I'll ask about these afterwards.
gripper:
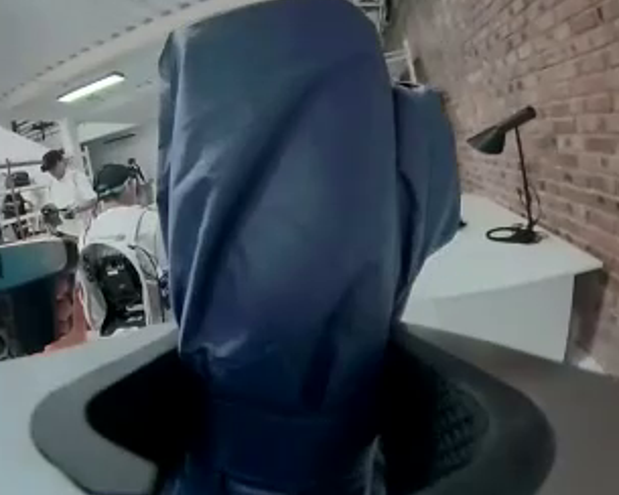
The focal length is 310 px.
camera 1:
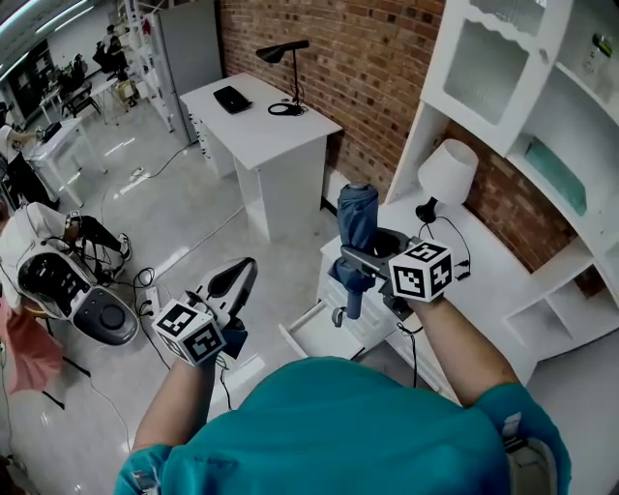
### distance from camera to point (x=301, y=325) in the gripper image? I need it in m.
0.085

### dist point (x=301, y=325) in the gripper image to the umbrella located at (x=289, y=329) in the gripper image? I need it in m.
0.003

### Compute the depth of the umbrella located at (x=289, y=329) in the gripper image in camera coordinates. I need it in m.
0.084

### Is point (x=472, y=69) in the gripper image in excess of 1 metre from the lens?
yes

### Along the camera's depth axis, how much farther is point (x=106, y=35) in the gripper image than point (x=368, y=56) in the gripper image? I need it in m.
2.369

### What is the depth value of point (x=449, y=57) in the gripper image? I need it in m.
1.664

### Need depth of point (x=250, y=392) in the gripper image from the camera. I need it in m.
0.088

